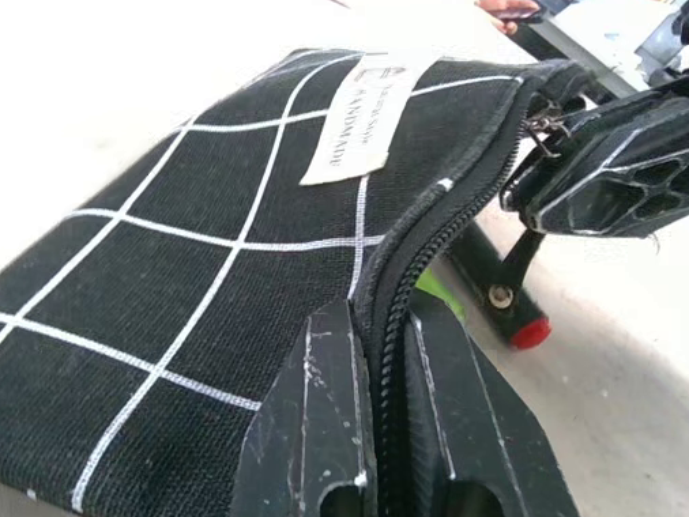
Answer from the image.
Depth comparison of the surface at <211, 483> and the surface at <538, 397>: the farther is the surface at <538, 397>.
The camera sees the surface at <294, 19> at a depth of 31.7 centimetres.
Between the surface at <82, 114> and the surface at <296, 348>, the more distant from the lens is the surface at <82, 114>.
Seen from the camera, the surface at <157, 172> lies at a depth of 15.3 centimetres.
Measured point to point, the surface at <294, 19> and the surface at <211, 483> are 28.8 centimetres apart.
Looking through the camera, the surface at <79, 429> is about 9.7 centimetres away.
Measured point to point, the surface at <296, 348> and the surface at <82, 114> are 14.3 centimetres apart.
